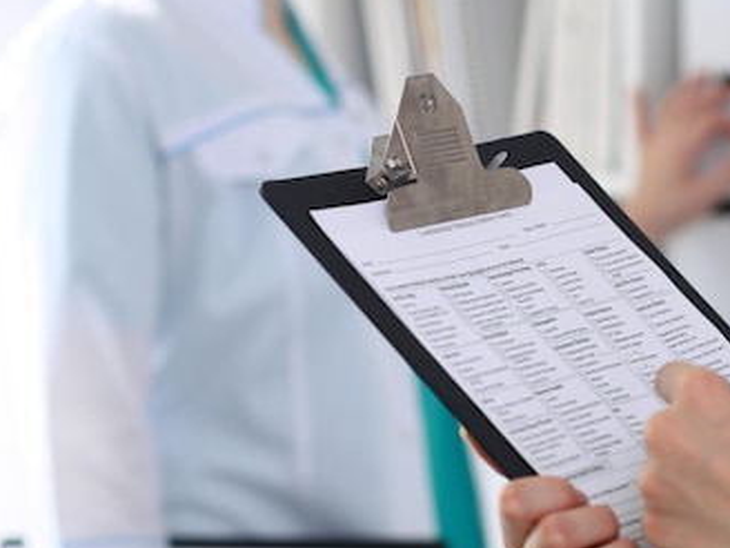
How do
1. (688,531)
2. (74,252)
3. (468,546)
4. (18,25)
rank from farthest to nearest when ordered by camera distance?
(18,25) > (468,546) > (74,252) > (688,531)

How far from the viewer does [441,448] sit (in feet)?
6.18

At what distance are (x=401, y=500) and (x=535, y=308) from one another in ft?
3.05

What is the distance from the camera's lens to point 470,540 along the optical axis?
1876mm

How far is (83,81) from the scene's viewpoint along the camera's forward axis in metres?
1.61

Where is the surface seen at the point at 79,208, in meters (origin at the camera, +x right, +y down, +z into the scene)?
(-0.24, -0.05, 1.58)

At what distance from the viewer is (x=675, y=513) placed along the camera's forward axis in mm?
798

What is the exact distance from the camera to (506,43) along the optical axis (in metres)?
2.45

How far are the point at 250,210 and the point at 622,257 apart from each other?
0.81 m

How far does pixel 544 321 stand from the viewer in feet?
2.82

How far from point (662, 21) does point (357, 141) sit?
1.86ft

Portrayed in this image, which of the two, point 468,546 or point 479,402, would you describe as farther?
point 468,546

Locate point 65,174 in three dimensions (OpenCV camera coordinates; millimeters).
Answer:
(-248, -82, 1584)

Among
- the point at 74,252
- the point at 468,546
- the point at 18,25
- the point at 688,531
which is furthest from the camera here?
the point at 18,25

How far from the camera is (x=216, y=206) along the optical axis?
166cm

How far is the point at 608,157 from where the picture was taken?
7.52ft

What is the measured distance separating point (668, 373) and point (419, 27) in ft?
5.23

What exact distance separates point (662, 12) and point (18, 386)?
961 millimetres

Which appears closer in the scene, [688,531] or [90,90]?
[688,531]

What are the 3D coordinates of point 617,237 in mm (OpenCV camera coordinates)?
(122, -18, 911)

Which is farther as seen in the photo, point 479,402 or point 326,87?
point 326,87

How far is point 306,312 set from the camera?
168cm

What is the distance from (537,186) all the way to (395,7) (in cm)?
149
